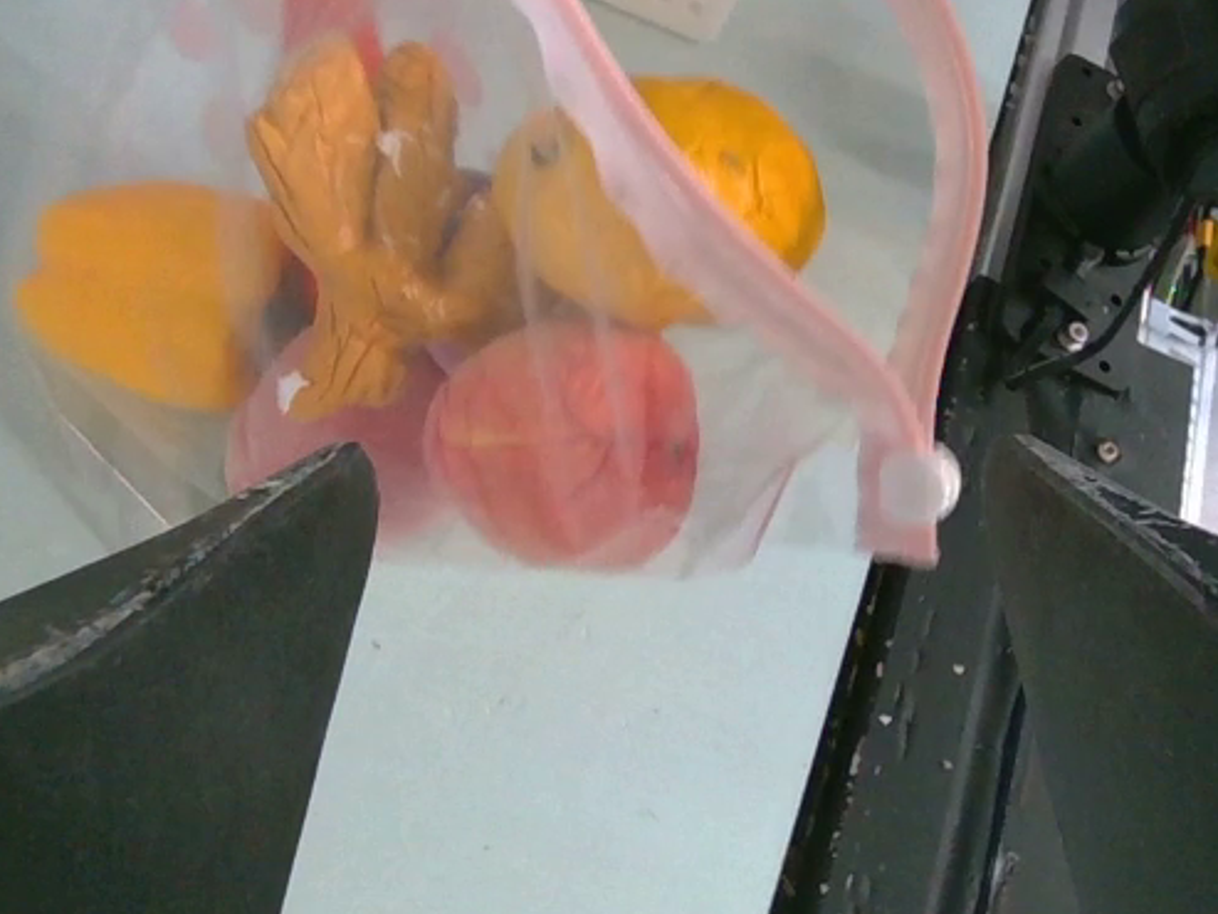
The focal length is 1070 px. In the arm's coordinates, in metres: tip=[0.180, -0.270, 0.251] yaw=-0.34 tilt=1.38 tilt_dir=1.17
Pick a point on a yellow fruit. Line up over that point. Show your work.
Yellow fruit: pixel (697, 104)
Where the gripper would land: (484, 721)
Error right in the picture ≈ 0.018 m
Error up in the picture ≈ 0.107 m
Picture right, in the arm's axes = (cos(yaw), sin(yaw)) = (cos(-0.34), sin(-0.34)) = (0.943, -0.333)
Picture up, in the arm's axes = (-sin(yaw), cos(yaw)) = (0.333, 0.943)
Move = error right × picture right + error up × picture up = 0.018 × (0.943, -0.333) + 0.107 × (0.333, 0.943) = (0.053, 0.095) m
New position = tip + move = (0.180, -0.270) + (0.053, 0.095) = (0.233, -0.175) m
Distance to move = √(0.053² + 0.095²) = 0.109 m
Lined up before the move (within 0.02 m)? 0.109 ≥ 0.02, so no
